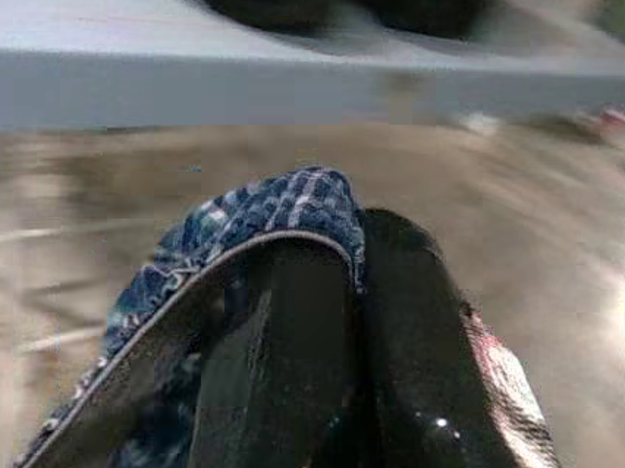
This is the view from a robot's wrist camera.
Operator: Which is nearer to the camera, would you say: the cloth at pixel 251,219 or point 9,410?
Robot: the cloth at pixel 251,219
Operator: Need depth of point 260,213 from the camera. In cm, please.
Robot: 8.3 centimetres
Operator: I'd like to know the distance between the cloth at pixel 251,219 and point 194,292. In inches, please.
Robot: 0.6 inches
